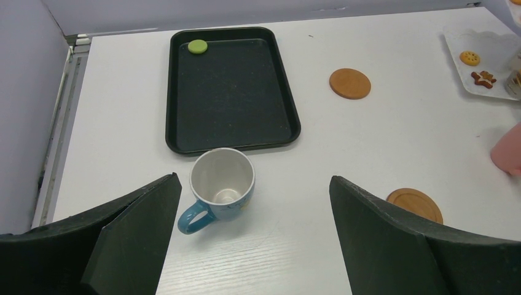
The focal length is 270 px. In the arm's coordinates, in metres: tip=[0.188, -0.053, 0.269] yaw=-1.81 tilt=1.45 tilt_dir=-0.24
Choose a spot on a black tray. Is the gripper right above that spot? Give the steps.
Black tray: pixel (232, 110)
Going straight down, the gripper lands at: (253, 264)
Error right in the image ≈ -0.051 m
Error up in the image ≈ 0.280 m
Image right, in the arm's axes = (cos(yaw), sin(yaw)) = (cos(-1.81), sin(-1.81)) = (-0.237, -0.972)
Image up, in the arm's axes = (-sin(yaw), cos(yaw)) = (0.972, -0.237)
Move = error right × image right + error up × image up = -0.051 × (-0.237, -0.972) + 0.280 × (0.972, -0.237) = (0.284, -0.017) m
New position = tip + move = (0.188, -0.053) + (0.284, -0.017) = (0.472, -0.070) m
Distance to move = √(0.284² + (-0.017)²) = 0.285 m
Lined up (within 0.02 m)? 0.285 ≥ 0.02, so no
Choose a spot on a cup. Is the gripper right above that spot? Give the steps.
Cup: pixel (223, 172)
Going straight down, the gripper lands at: (253, 264)
Error right in the image ≈ -0.049 m
Error up in the image ≈ 0.116 m
Image right, in the arm's axes = (cos(yaw), sin(yaw)) = (cos(-1.81), sin(-1.81)) = (-0.237, -0.972)
Image up, in the arm's axes = (-sin(yaw), cos(yaw)) = (0.972, -0.237)
Move = error right × image right + error up × image up = -0.049 × (-0.237, -0.972) + 0.116 × (0.972, -0.237) = (0.124, 0.020) m
New position = tip + move = (0.188, -0.053) + (0.124, 0.020) = (0.312, -0.033) m
Distance to move = √(0.124² + 0.020²) = 0.126 m
Lined up (within 0.02 m)? 0.126 ≥ 0.02, so no
